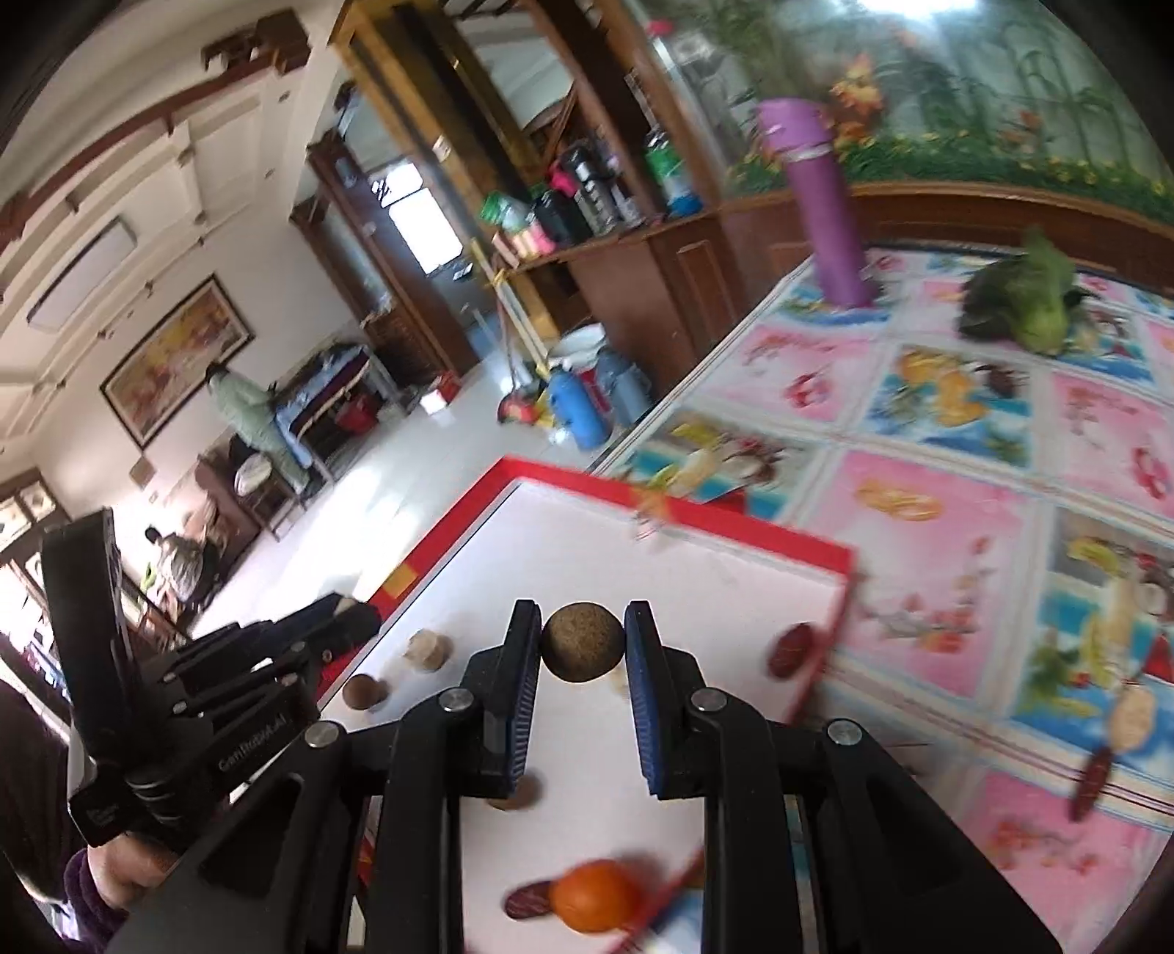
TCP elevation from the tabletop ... 0.098m.
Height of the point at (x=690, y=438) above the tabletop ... 0.000m.
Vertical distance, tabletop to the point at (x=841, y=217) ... 0.092m.
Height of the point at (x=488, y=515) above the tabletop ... 0.016m.
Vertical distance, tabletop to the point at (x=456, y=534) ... 0.025m.
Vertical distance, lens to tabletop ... 0.200m.
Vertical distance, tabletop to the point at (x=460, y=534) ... 0.022m.
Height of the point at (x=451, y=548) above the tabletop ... 0.020m.
